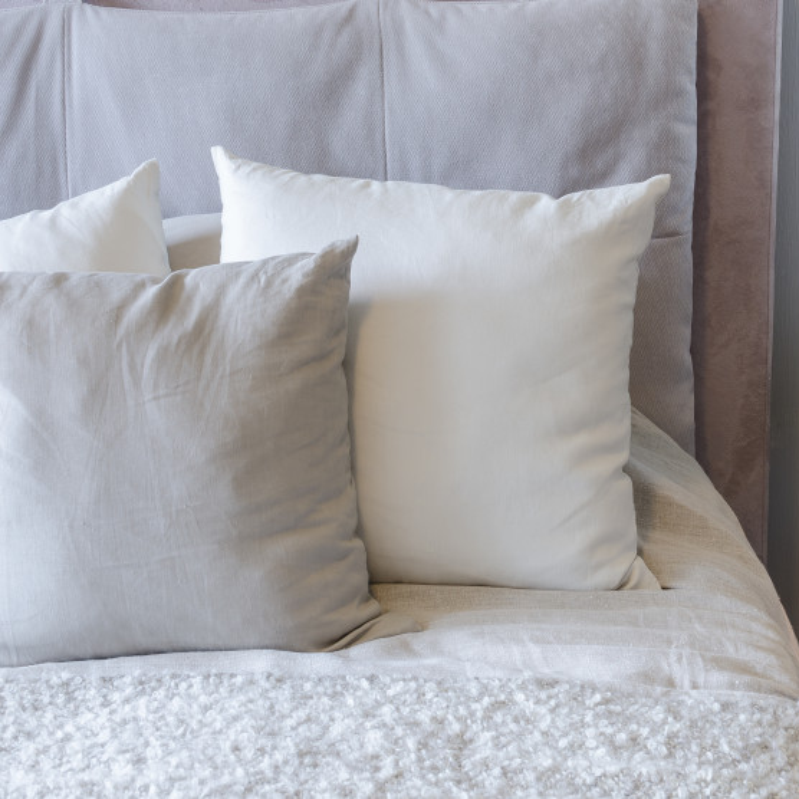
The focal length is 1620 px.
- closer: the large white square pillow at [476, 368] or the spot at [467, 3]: large white square pillow at [476, 368]
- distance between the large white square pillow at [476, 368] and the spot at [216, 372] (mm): 264
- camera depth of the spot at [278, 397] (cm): 156.8
